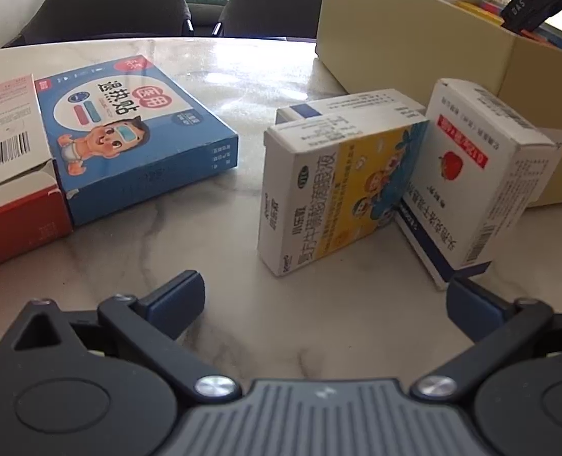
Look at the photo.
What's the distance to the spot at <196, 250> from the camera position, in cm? 17.8 centimetres.
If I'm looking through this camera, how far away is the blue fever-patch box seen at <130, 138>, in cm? 19.6 centimetres.
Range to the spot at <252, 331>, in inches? 5.9 inches.
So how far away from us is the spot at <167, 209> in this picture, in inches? 7.7 inches.
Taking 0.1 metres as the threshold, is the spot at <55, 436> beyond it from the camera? No.
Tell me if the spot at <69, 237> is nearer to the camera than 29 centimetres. Yes.
